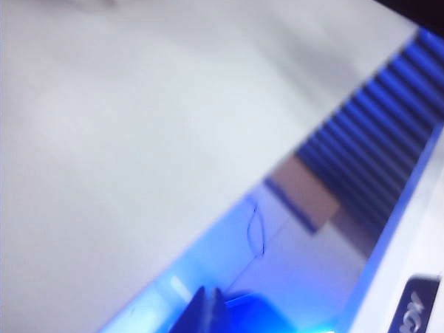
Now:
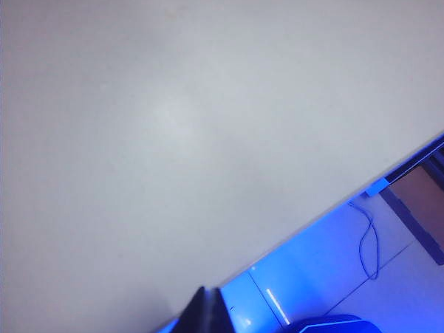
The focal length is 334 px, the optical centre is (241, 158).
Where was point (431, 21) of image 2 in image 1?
[268, 70]
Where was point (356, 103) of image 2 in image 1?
[210, 151]
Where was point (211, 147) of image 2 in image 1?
[88, 209]
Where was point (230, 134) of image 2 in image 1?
[104, 194]
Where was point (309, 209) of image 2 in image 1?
[174, 248]
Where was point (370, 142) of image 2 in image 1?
[221, 184]
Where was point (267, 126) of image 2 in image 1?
[138, 182]
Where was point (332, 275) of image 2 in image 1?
[226, 259]
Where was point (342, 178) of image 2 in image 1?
[200, 217]
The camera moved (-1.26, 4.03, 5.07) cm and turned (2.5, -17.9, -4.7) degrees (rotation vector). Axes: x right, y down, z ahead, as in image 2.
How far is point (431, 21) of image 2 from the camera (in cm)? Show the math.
Match in image 1: (268, 70)
Lens distortion: small
With the camera's turn undone = (268, 70) rotated by (-2.5, 17.9, 4.7) degrees = (386, 86)
Disparity in y = 86 - 21 = 65 px
Pixels from centre = 86 - 158 = -72 px
Depth = (focal length * move down - pixels from centre * move ahead) / disparity = (334 * 4.03 - (-72) * 5.07) / 65 = (1346.02 - (-365.04)) / 65 = 1711.06 / 65 = 26.3 cm
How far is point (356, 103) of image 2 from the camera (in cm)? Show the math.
Match in image 1: (210, 151)
Lens distortion: small
With the camera's turn undone = (210, 151) rotated by (-2.5, 17.9, 4.7) degrees = (316, 167)
Disparity in y = 167 - 103 = 64 px
Pixels from centre = 167 - 158 = 9 px
Depth = (focal length * move down - pixels from centre * move ahead) / disparity = (334 * 4.03 - 9 * 5.07) / 64 = (1346.02 - 45.63) / 64 = 1300.39 / 64 = 20.3 cm
